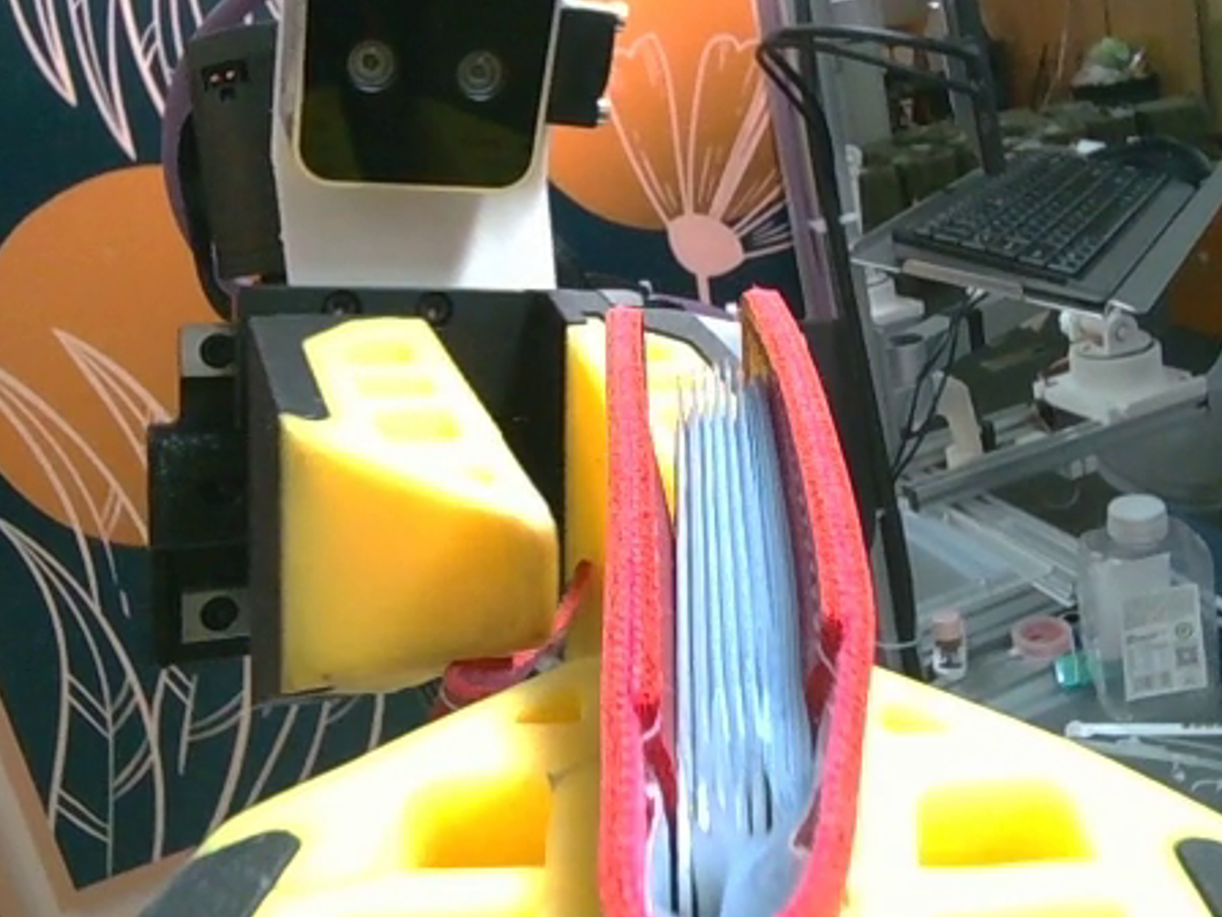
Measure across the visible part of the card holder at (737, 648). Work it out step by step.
Actual size ~ 1.7 cm
Edges: (603, 631), (873, 636)
Apparent size = sqrt((873 - 603)**2 + (636 - 631)**2) = 270 px
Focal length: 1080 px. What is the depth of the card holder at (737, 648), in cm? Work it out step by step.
Depth = focal length * actual size / apparent size = 1080 * 1.7 / 270 = 6.8 cm
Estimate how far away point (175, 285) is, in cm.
63.3
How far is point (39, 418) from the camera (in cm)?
61.9
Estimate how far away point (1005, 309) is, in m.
0.86
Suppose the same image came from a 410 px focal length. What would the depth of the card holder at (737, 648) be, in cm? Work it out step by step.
Depth = focal length * actual size / apparent size = 410 * 1.7 / 270 = 2.6 cm
